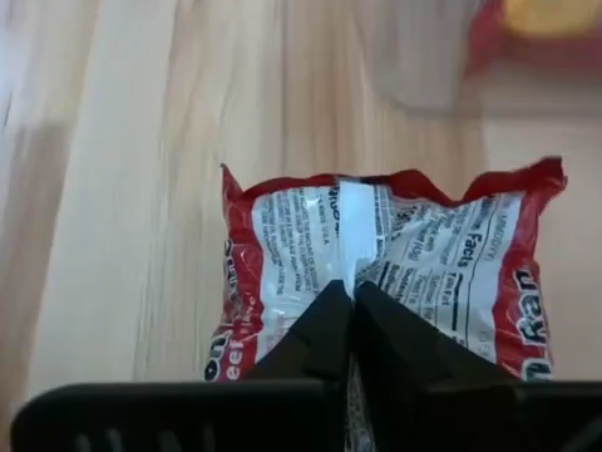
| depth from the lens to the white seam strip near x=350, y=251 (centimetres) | 11.5 |
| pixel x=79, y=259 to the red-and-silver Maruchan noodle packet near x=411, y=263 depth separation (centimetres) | 6.1 |
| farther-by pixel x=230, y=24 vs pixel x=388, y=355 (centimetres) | 13.1 |
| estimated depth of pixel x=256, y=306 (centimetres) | 11.6 |
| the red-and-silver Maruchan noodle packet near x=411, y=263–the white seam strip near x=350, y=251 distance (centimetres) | 1.7 |
